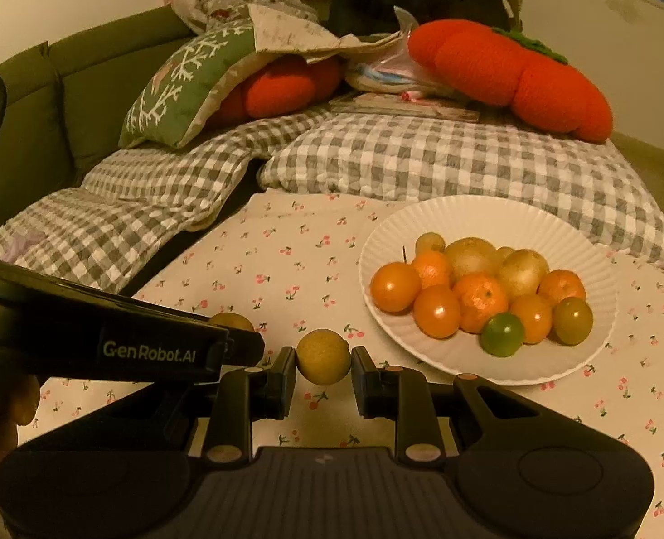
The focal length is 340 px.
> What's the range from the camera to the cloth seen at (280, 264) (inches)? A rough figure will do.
13 inches, roughly.
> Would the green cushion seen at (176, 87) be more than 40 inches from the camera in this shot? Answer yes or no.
no
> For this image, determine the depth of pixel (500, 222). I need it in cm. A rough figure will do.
The camera is 29 centimeters from pixel (500, 222).
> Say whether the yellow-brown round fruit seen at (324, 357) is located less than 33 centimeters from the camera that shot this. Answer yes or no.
yes
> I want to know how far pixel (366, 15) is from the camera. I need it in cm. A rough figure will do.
86 centimeters.
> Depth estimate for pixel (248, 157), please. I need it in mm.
It's 421 millimeters away.
